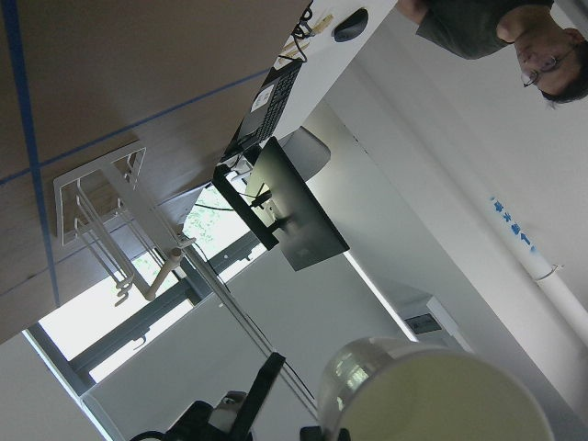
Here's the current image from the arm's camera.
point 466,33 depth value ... 144.4 cm
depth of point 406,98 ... 244.8 cm
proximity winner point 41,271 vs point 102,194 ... Point 102,194
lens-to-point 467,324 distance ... 252.1 cm
